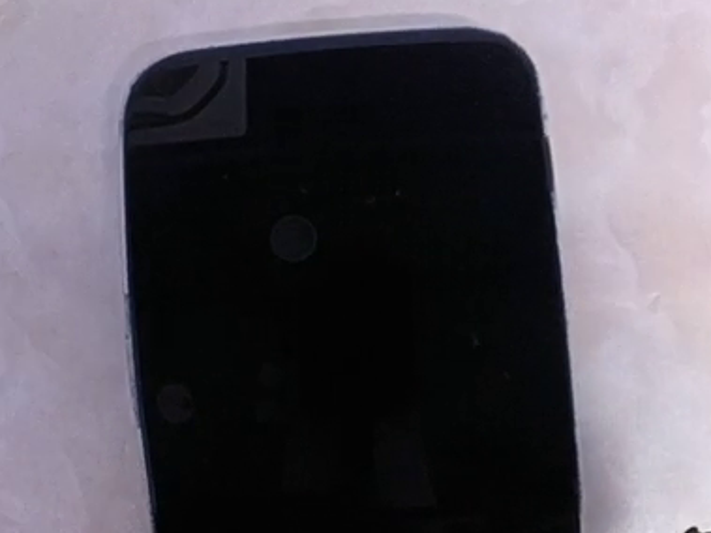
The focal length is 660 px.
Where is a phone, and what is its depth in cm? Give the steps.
Pixel: (349, 353)
Opposite edges: (139, 398), (567, 359)
Span in pixels = sqrt((567 - 139)**2 + (398 - 359)**2) = 430 px
Actual span ~ 7.4 cm
Distance from the camera = focal length * actual span / span in pixels = 660 * 7.4 / 430 = 11.4 cm
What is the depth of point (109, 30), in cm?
11.0
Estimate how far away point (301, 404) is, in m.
0.107
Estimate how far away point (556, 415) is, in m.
0.109
